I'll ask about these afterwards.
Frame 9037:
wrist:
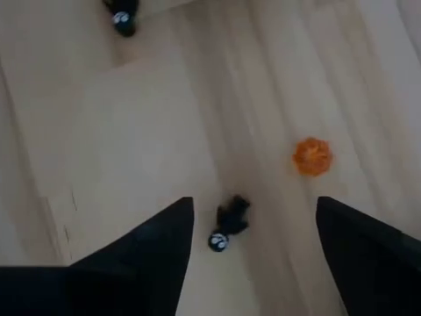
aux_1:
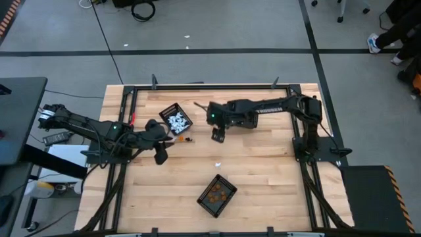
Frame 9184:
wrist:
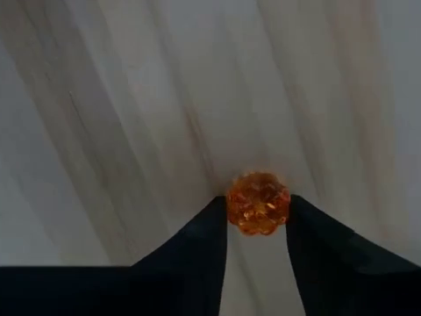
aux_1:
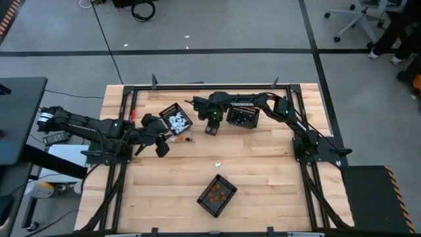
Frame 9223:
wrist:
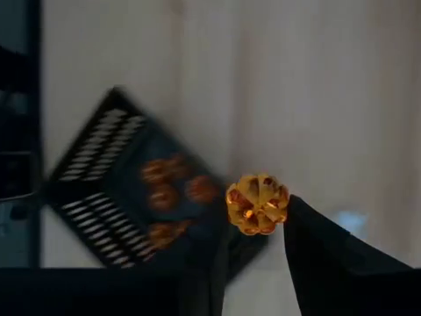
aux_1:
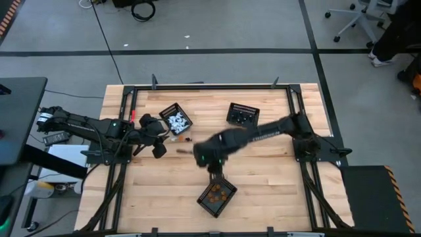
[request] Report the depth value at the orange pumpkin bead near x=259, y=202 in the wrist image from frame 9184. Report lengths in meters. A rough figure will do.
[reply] 0.10 m
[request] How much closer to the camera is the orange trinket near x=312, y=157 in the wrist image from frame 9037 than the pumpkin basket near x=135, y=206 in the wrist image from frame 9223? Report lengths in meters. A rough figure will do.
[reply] 0.08 m
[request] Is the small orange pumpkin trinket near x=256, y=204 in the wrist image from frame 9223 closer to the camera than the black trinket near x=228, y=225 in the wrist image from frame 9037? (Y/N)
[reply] Y
